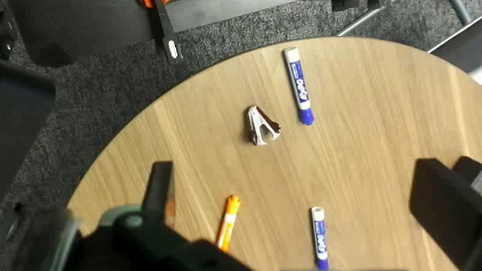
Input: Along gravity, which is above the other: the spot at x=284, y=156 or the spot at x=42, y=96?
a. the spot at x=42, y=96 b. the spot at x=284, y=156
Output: a.
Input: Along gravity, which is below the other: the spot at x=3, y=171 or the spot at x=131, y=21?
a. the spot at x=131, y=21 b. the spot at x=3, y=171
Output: a.
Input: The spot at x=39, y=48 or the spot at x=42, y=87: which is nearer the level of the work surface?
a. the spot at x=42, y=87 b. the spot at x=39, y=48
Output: b.
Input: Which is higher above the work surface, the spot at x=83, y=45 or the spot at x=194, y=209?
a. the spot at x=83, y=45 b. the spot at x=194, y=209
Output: a.
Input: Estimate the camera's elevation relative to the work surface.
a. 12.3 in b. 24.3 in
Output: b.
